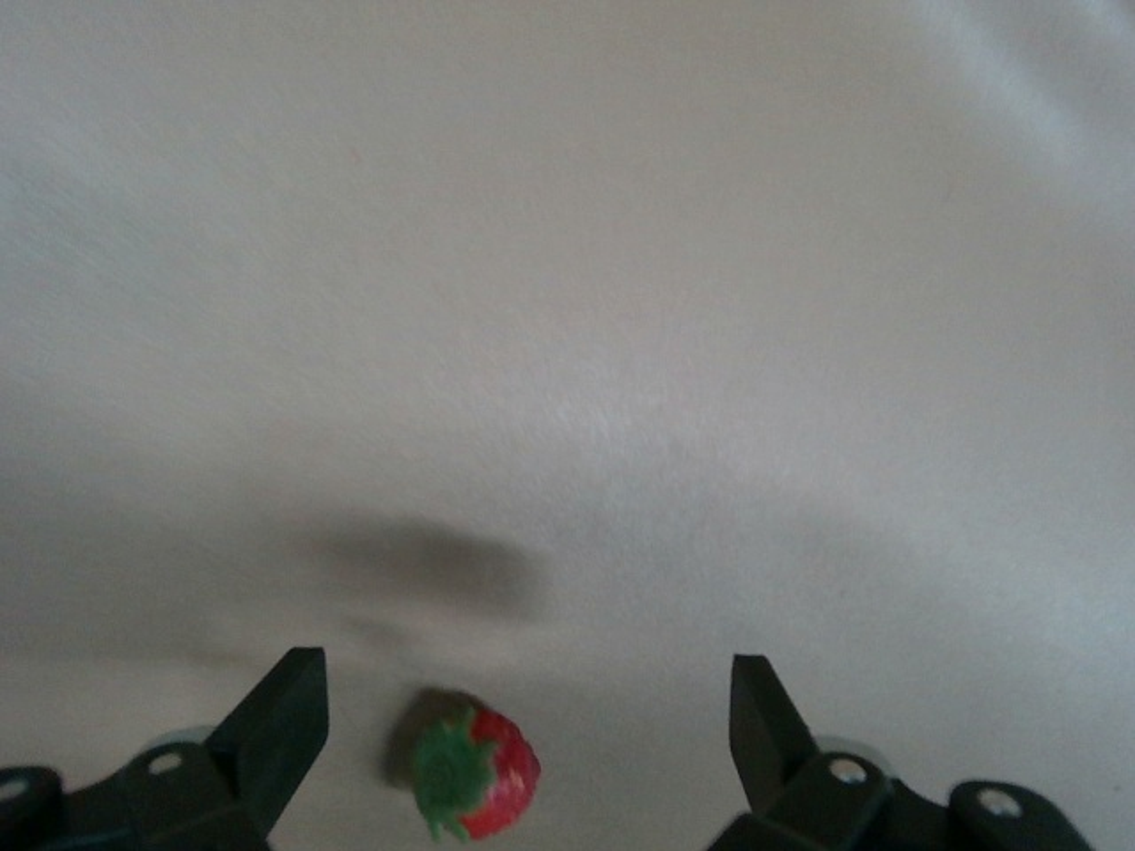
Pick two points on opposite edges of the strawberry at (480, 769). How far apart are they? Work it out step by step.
Actual span ~ 3.2 cm
Endpoints: (418, 802), (527, 745)
Span in the image = sqrt((527 - 418)**2 + (802 - 745)**2) = 123 px
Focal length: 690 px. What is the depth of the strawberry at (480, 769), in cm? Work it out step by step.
Depth = focal length * actual span / span in the image = 690 * 3.2 / 123 = 18.0 cm
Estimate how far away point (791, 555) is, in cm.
22.6
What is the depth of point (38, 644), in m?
0.154
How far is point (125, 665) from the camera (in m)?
0.160
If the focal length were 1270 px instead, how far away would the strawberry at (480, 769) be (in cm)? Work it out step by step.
Depth = focal length * actual span / span in the image = 1270 * 3.2 / 123 = 33.0 cm
